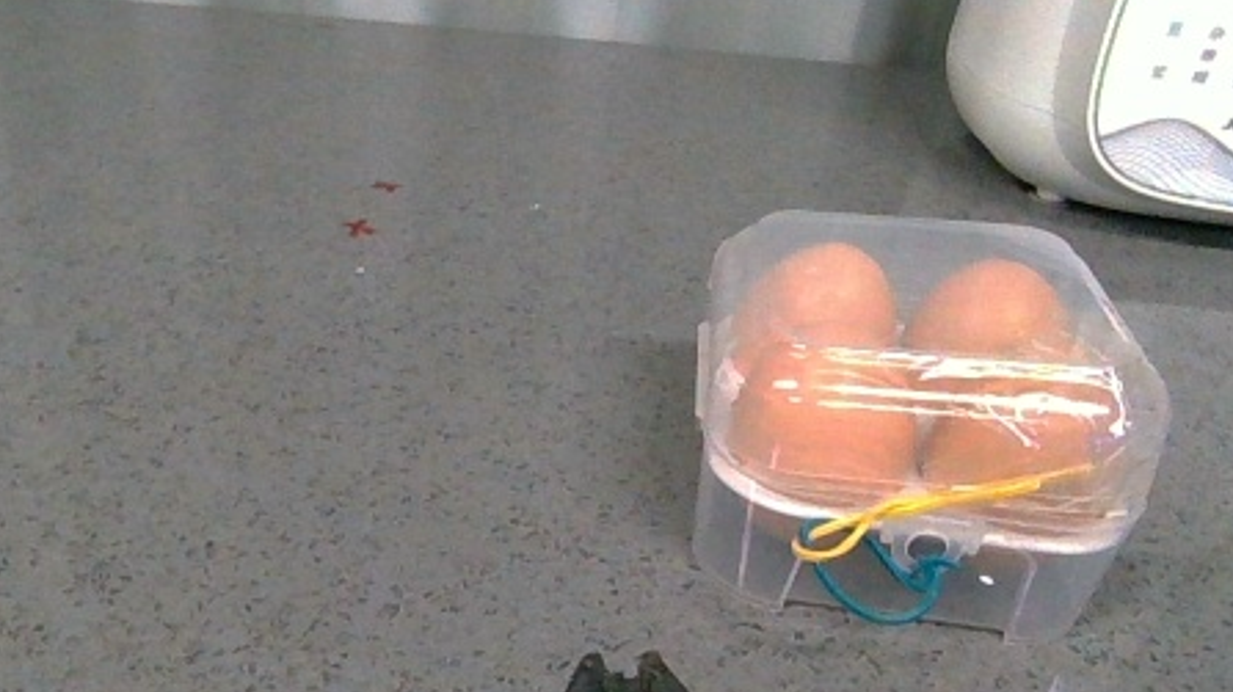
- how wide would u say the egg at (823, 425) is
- approximately 41 mm
